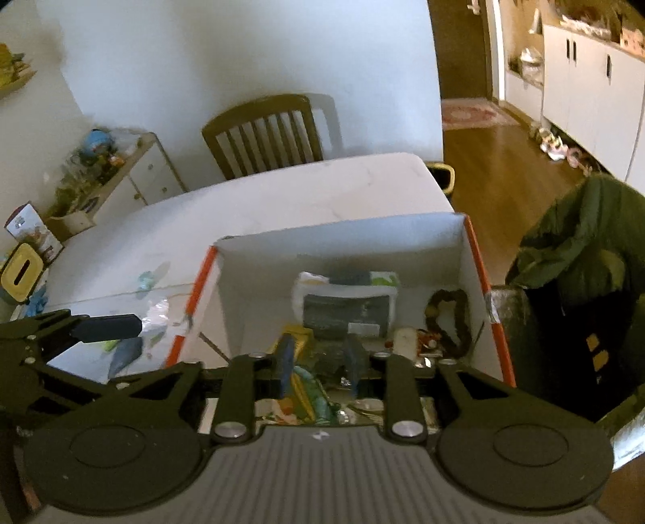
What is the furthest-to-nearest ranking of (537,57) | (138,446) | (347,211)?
(537,57), (347,211), (138,446)

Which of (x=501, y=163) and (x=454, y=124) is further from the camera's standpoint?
(x=454, y=124)

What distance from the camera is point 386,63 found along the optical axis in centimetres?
97.1

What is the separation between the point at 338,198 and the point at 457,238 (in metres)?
0.262

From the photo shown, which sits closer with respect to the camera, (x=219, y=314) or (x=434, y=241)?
(x=434, y=241)

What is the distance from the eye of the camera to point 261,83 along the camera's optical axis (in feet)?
3.411

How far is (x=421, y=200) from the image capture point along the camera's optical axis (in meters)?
0.455

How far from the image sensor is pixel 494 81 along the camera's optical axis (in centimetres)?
210.0

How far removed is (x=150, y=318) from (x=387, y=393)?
16.99 inches

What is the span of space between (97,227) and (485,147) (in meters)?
2.303

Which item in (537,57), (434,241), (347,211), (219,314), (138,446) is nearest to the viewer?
(138,446)

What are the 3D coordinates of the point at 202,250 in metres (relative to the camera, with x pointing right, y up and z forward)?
(-0.208, 0.034, 0.509)

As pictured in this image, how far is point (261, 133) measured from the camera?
44.61 inches

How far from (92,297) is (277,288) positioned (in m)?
0.466

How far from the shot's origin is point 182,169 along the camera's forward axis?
1325 millimetres

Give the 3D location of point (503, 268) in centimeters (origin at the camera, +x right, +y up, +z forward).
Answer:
(83.1, 0.5, 118.8)

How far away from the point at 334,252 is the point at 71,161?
4.445ft

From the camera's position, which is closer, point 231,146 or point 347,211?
point 347,211

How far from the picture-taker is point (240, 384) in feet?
0.250

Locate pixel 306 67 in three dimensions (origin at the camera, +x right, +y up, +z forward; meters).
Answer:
(-0.053, 0.794, 0.998)

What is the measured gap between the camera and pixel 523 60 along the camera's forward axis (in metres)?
1.597

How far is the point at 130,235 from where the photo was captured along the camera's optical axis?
64.1cm

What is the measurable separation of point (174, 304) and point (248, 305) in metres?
0.142
